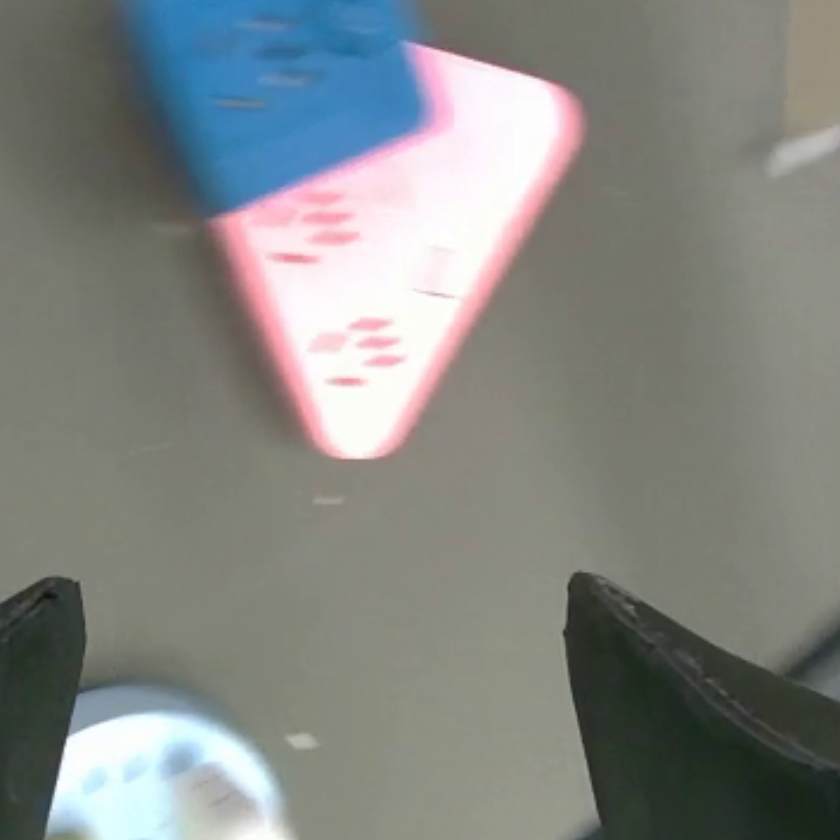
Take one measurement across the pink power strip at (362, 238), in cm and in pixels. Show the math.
Real size ≈ 11.1 cm
Opposite edges: (281, 376), (469, 61)
Size in pixels = √((469 - 281)² + (376 - 61)²) = 367 px
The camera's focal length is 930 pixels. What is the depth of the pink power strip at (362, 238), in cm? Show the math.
Distance from the camera = focal length · real size / size in pixels = 930 · 11.1 / 367 = 28.1 cm
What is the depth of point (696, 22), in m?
0.370
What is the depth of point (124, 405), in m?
0.297
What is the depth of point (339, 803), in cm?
35.1
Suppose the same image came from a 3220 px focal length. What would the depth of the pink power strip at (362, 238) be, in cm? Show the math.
Distance from the camera = focal length · real size / size in pixels = 3220 · 11.1 / 367 = 97.4 cm
